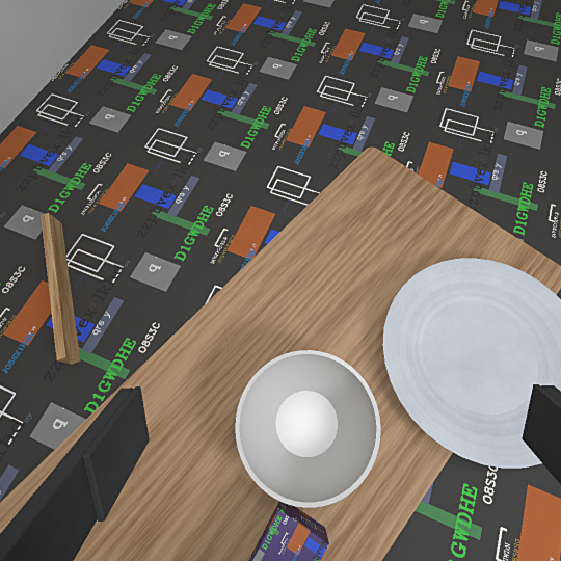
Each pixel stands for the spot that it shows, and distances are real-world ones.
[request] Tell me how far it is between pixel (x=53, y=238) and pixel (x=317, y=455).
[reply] Approximately 358 mm.
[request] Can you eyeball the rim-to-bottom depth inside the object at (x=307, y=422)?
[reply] Approximately 44 mm.
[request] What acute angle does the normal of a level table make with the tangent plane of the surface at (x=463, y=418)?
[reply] Approximately 68°.
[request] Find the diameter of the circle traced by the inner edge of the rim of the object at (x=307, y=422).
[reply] Approximately 112 mm.
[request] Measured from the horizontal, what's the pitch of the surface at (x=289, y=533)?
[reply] Approximately 0°.
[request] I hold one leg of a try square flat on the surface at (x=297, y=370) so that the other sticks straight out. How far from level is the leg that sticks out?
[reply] Approximately 33°.
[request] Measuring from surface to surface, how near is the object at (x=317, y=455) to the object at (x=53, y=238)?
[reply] Approximately 178 mm.
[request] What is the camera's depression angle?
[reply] Approximately 68°.
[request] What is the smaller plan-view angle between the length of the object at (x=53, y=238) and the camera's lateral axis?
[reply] Approximately 71°.
